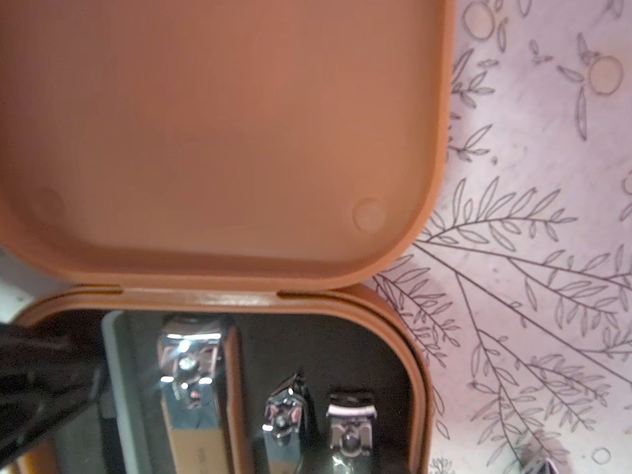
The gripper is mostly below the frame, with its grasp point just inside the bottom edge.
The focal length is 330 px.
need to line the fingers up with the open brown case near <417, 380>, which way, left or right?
Right.
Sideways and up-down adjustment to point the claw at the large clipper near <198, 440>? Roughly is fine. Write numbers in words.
Forty millimetres to the left and fifteen millimetres up.
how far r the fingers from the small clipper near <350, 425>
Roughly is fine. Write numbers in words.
Sixteen millimetres.
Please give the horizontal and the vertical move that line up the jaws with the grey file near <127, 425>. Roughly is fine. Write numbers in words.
Sixty-three millimetres to the left and thirteen millimetres up.
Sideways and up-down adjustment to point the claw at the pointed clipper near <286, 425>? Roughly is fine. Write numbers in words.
Eighteen millimetres to the left and fifteen millimetres up.
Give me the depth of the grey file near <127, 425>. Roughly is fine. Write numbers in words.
Ninety-three millimetres.
